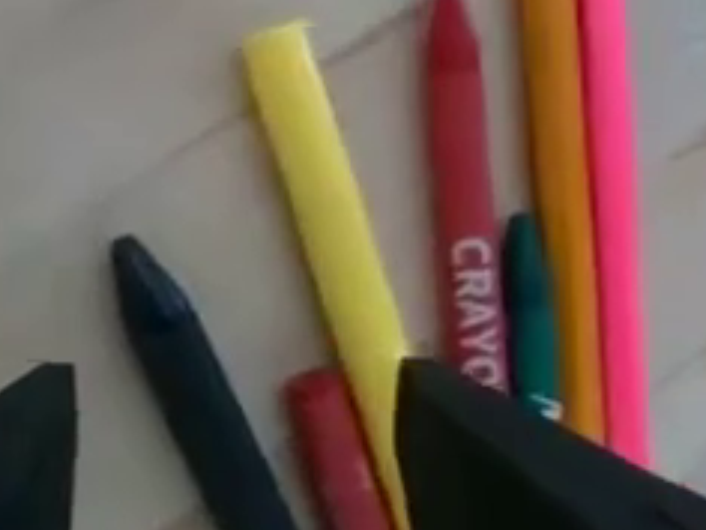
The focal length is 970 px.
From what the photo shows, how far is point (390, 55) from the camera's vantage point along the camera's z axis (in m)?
0.146

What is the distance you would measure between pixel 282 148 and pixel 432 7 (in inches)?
1.32

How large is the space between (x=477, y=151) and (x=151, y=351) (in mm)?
57

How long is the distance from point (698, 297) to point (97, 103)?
10.8cm

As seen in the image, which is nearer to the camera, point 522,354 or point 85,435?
point 85,435

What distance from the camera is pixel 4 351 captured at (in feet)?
0.399

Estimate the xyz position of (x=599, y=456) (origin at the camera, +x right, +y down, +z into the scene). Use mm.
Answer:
(20, 16, 86)

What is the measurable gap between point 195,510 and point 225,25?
0.068 metres

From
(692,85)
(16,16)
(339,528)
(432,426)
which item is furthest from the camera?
(692,85)

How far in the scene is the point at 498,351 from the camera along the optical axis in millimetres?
153

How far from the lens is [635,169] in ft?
0.555

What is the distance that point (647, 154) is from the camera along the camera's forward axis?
0.170m

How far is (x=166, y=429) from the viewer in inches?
5.24

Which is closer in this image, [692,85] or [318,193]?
[318,193]

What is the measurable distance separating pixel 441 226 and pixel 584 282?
25 mm

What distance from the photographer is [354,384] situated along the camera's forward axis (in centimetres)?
14.3

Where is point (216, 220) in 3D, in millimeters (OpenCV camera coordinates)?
(-19, -6, 135)

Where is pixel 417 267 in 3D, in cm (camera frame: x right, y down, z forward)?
(0.9, 0.0, 15.0)

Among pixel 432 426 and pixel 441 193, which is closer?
pixel 432 426

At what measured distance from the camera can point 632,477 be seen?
0.082 m

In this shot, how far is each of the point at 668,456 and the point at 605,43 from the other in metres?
0.070

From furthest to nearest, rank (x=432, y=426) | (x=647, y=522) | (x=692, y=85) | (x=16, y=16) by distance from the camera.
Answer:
(x=692, y=85), (x=16, y=16), (x=432, y=426), (x=647, y=522)

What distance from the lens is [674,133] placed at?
172 millimetres
